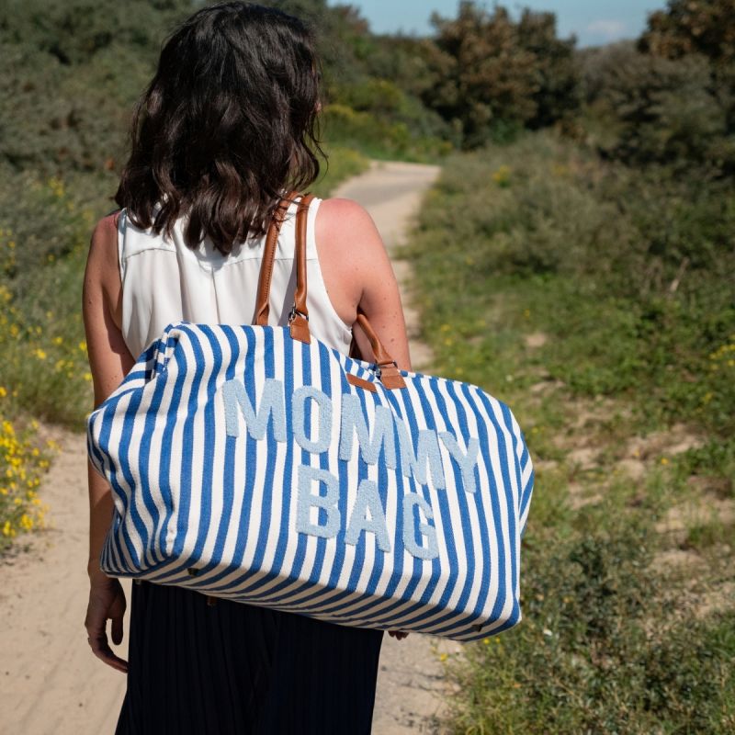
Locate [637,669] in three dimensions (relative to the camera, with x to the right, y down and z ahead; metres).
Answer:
(0.84, 0.94, 2.75)

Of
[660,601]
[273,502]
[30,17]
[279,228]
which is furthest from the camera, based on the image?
[30,17]

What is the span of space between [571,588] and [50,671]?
1.88 meters

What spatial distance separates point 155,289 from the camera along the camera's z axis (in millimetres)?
1375

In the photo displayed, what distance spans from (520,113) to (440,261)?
23749 millimetres

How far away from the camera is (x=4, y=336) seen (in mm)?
5195

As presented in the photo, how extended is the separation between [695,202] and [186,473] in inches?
351

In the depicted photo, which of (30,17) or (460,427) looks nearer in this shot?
(460,427)

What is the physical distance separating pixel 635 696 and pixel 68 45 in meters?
16.3

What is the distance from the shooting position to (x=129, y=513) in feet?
3.75

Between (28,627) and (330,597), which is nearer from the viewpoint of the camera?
(330,597)

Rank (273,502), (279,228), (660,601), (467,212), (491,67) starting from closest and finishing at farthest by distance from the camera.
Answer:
1. (273,502)
2. (279,228)
3. (660,601)
4. (467,212)
5. (491,67)

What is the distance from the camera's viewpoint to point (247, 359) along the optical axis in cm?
118

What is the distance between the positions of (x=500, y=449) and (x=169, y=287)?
57cm

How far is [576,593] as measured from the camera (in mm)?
3184

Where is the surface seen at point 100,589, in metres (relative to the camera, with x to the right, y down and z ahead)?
(-0.46, 0.38, 1.52)

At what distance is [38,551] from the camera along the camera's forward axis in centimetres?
384

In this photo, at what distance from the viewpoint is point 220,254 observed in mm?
1358

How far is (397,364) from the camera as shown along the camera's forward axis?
146 centimetres

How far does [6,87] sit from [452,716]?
997 centimetres

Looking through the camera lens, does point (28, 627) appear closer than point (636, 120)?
Yes

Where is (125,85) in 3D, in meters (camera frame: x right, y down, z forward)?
(-3.98, -4.63, 14.56)

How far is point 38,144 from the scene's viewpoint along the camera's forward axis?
9852 millimetres
